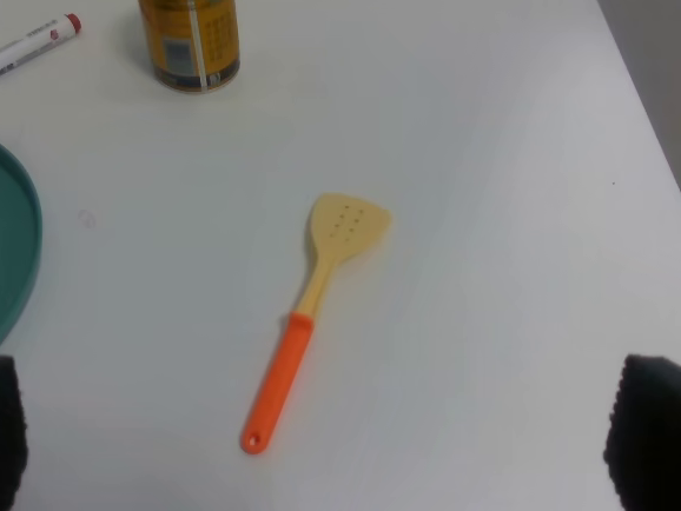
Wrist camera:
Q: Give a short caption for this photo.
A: Utensil and other items on a white table
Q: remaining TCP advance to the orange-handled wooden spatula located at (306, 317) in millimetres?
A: 247
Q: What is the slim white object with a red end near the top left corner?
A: It is a marker pen.
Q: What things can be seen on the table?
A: Spatula, marker, brown container, part of a green round object
